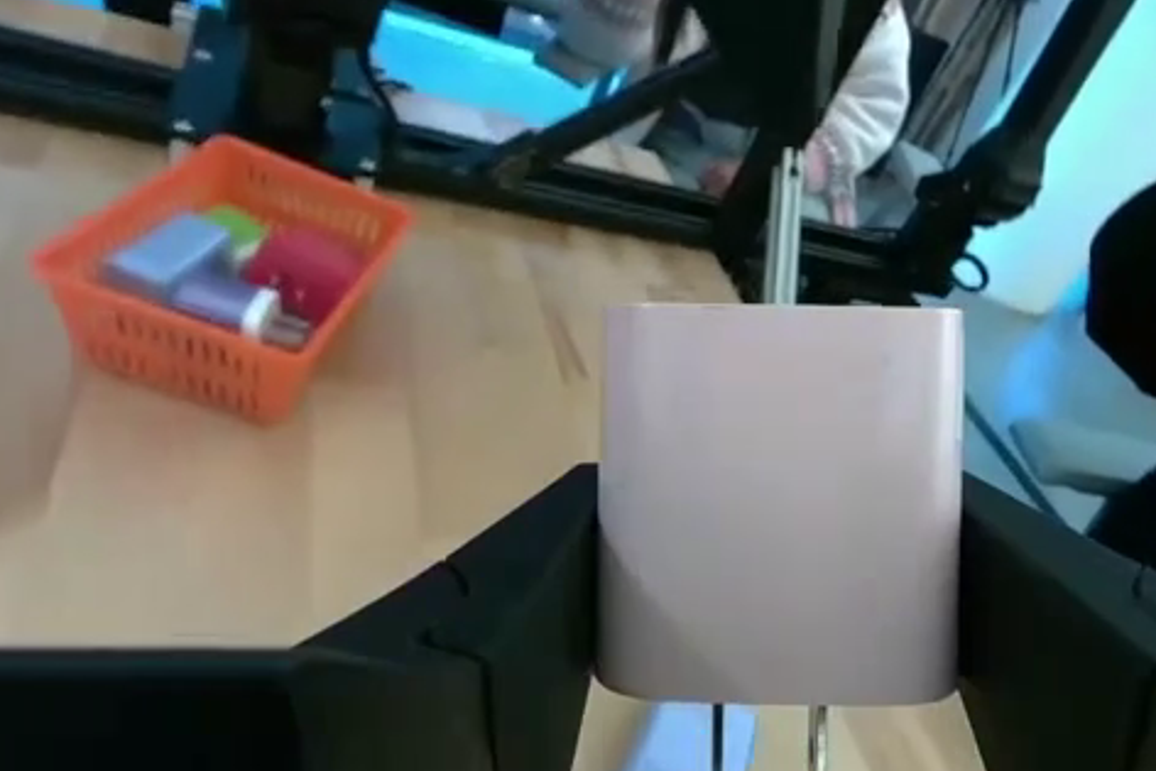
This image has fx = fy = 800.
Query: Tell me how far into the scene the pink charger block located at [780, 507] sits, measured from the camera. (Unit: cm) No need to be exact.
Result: Approximately 9 cm.
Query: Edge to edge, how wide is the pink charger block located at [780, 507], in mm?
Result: Roughly 41 mm.
